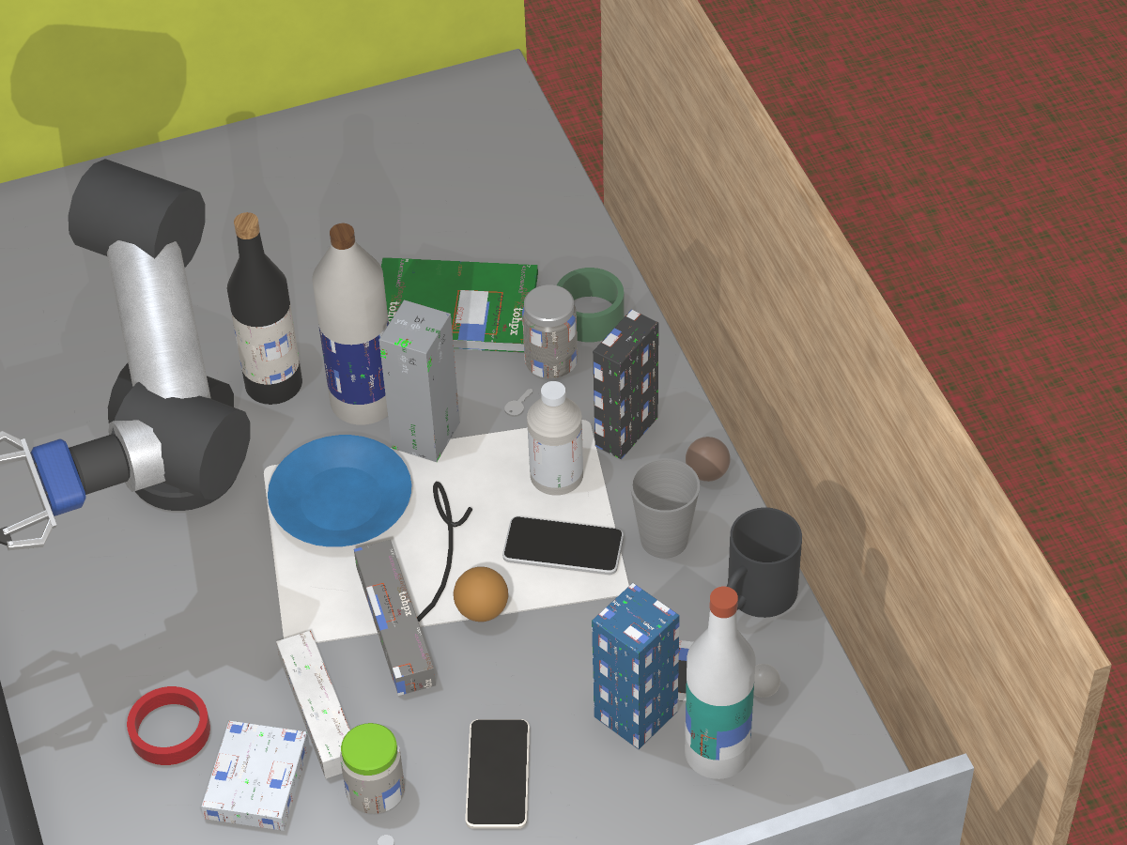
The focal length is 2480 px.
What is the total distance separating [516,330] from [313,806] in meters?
0.755

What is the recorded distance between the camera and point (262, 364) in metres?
3.185

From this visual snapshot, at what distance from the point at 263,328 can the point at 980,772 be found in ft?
3.453

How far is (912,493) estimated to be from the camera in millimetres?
2996

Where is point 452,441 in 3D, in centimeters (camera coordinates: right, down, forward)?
(-14.4, 2.5, 319.2)

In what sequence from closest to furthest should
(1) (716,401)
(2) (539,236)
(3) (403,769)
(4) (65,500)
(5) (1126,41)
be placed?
(4) (65,500), (3) (403,769), (2) (539,236), (1) (716,401), (5) (1126,41)

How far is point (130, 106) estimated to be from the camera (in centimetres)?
350.9

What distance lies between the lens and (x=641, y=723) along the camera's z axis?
2.849 metres

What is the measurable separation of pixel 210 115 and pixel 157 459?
0.973 meters

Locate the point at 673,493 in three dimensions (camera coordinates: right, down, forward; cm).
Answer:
(13.7, 8.8, 306.3)

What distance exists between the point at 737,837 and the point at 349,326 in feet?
2.781

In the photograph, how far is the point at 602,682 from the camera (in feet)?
9.327

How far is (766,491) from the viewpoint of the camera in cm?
359.5

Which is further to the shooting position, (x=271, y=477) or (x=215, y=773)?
(x=271, y=477)

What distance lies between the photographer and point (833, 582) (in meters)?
3.407

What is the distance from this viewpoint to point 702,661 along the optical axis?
2.712m

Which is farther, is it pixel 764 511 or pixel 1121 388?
pixel 1121 388
